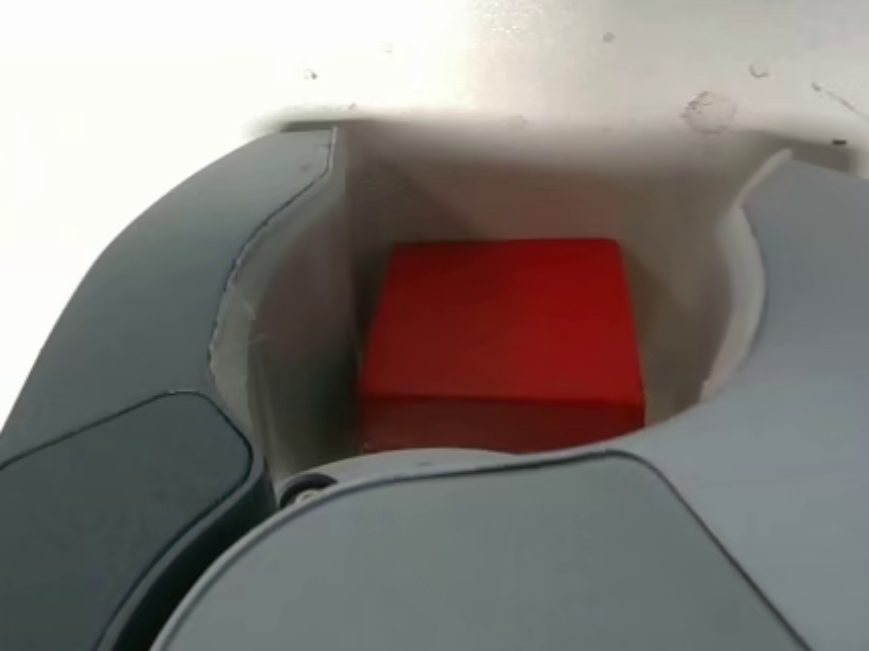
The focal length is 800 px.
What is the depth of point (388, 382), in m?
0.115
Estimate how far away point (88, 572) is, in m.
0.061
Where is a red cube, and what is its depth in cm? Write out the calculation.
Position in the image: (500, 343)
Endpoints: (368, 345), (636, 345)
Span in pixels = 636 - 368 = 268 px
Physical span ≈ 3.9 cm
Depth = focal length * physical span / span in pixels = 800 * 3.9 / 268 = 11.6 cm
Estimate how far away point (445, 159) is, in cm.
13.4
